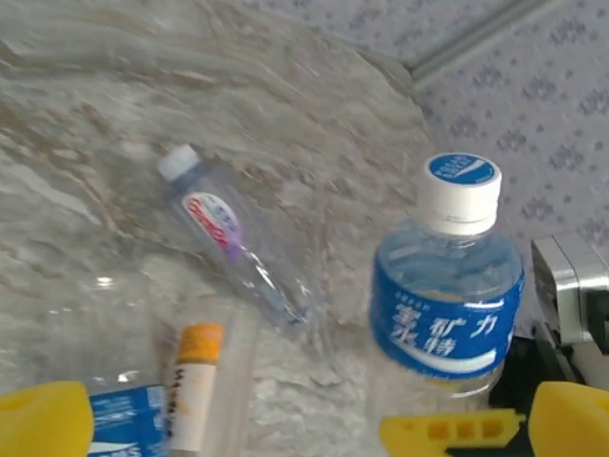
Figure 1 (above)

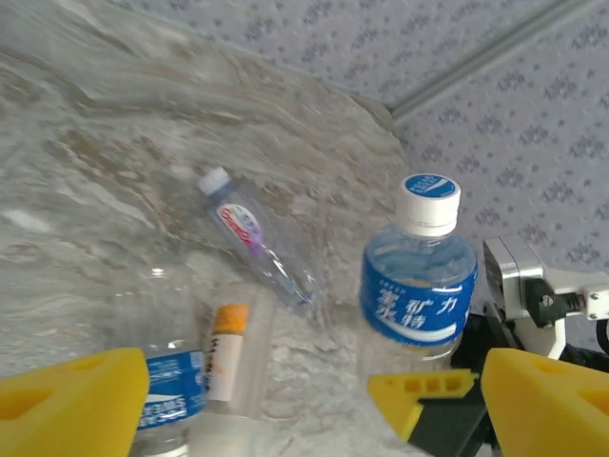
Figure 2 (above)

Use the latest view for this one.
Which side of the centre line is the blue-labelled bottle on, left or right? Right.
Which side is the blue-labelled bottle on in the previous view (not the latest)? Right.
